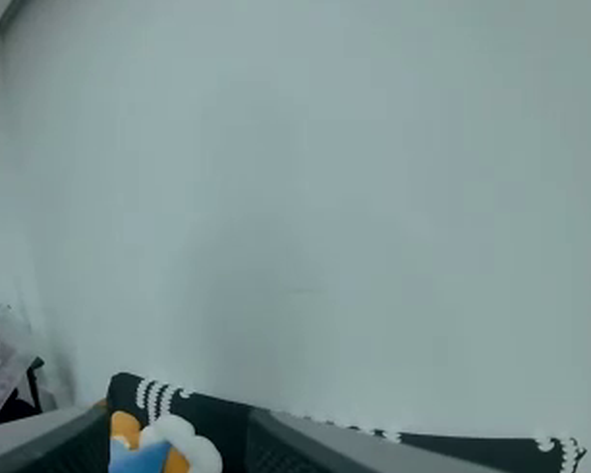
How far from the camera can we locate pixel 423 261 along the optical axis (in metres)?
0.65

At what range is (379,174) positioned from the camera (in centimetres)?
65.6

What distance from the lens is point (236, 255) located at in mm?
774

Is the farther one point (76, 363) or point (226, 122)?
point (76, 363)

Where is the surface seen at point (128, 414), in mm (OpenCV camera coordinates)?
(-602, 700, 873)

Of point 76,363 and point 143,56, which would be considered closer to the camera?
point 143,56

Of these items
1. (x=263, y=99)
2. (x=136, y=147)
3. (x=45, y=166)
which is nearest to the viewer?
(x=263, y=99)

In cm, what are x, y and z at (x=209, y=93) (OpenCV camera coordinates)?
(-21.0, -39.6, 74.5)

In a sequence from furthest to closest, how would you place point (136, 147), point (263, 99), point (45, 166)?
1. point (45, 166)
2. point (136, 147)
3. point (263, 99)

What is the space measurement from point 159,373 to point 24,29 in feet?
6.33

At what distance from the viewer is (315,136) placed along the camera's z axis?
684 mm

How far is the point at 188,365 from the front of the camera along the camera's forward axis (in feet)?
2.87

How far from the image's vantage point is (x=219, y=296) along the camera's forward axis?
80.6cm

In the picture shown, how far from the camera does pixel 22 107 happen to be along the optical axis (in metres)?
1.01

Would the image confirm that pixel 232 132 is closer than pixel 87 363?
Yes

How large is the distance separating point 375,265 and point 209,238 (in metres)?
0.43

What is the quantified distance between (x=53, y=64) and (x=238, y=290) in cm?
129.7

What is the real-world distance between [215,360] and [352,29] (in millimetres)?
951

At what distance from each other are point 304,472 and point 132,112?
3.391 ft

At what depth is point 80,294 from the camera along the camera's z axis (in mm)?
1012

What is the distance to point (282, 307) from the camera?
0.75 meters

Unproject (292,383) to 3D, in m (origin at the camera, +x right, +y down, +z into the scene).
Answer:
(0.011, 0.399, 0.764)

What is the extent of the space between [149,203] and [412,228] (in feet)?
2.39
